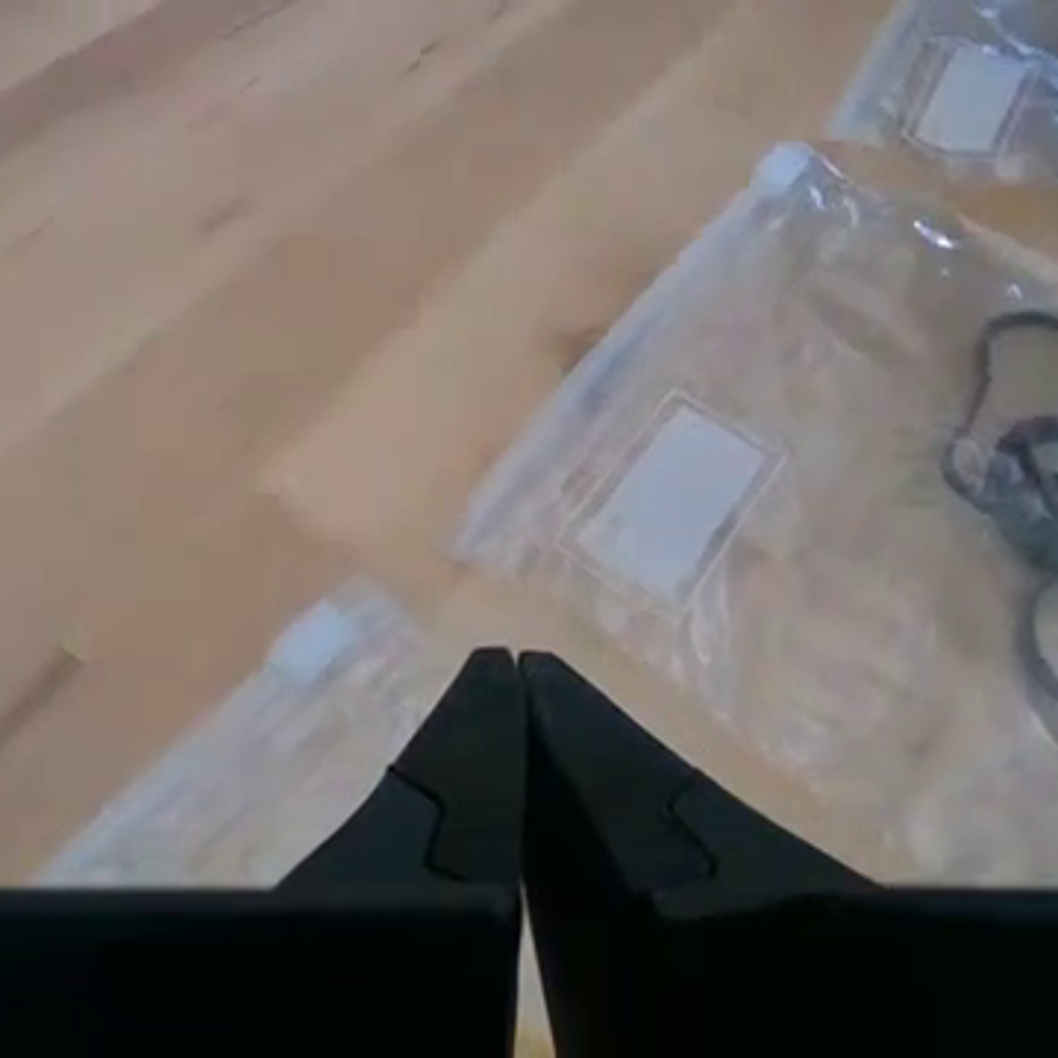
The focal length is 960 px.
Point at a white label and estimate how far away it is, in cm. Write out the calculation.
Pixel: (659, 530)
Edge pixels: (629, 471), (724, 535)
Span in the image = sqrt((724 - 629)^2 + (535 - 471)^2) = 115 px
Physical span: about 2.3 cm
Distance = focal length * physical span / span in the image = 960 * 2.3 / 115 = 19.2 cm
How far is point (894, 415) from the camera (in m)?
0.21
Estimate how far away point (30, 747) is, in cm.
15.5
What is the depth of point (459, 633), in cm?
17.4
